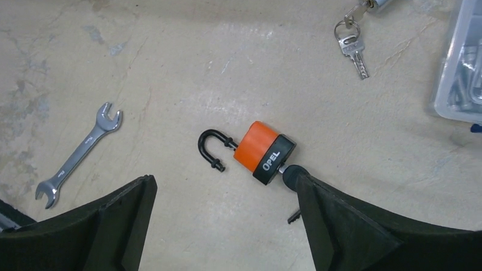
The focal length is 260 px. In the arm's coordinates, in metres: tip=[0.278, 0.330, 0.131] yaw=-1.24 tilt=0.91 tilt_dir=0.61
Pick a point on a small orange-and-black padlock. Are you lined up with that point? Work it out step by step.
Small orange-and-black padlock: at (265, 149)
Where the gripper would land if it went straight down: (260, 165)
Gap right in the image ≈ 0.004 m
Gap up in the image ≈ 0.014 m
Image right, in the arm's axes = (cos(yaw), sin(yaw)) = (cos(-1.24), sin(-1.24)) = (0.325, -0.946)
Image up, in the arm's axes = (-sin(yaw), cos(yaw)) = (0.946, 0.325)
Move = gap right · image right + gap up · image up = 0.004 · (0.325, -0.946) + 0.014 · (0.946, 0.325) = (0.015, 0.001) m
Target = tip + move = (0.278, 0.330) + (0.015, 0.001) = (0.293, 0.331) m
Distance to move = √(0.015² + 0.001²) = 0.015 m
Lined up (within 0.02 m)? 0.015 < 0.02, so yes
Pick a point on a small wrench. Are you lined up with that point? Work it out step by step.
Small wrench: at (106, 126)
Where the gripper would land if it went straight down: (260, 165)
Gap right in the image ≈ -0.186 m
Gap up in the image ≈ 0.038 m
Image right, in the arm's axes = (cos(yaw), sin(yaw)) = (cos(-1.24), sin(-1.24)) = (0.325, -0.946)
Image up, in the arm's axes = (-sin(yaw), cos(yaw)) = (0.946, 0.325)
Move = gap right · image right + gap up · image up = -0.186 · (0.325, -0.946) + 0.038 · (0.946, 0.325) = (-0.025, 0.188) m
Target = tip + move = (0.278, 0.330) + (-0.025, 0.188) = (0.253, 0.518) m
Distance to move = √((-0.025)² + 0.188²) = 0.190 m
Lined up (within 0.02 m)? 0.190 ≥ 0.02, so no
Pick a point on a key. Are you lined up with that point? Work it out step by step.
Key: at (350, 43)
Where the gripper would land if it went straight down: (260, 165)
Gap right in the image ≈ 0.077 m
Gap up in the image ≈ 0.106 m
Image right, in the arm's axes = (cos(yaw), sin(yaw)) = (cos(-1.24), sin(-1.24)) = (0.325, -0.946)
Image up, in the arm's axes = (-sin(yaw), cos(yaw)) = (0.946, 0.325)
Move = gap right · image right + gap up · image up = 0.077 · (0.325, -0.946) + 0.106 · (0.946, 0.325) = (0.125, -0.038) m
Target = tip + move = (0.278, 0.330) + (0.125, -0.038) = (0.403, 0.292) m
Distance to move = √(0.125² + (-0.038)²) = 0.131 m
Lined up (within 0.02 m)? 0.131 ≥ 0.02, so no
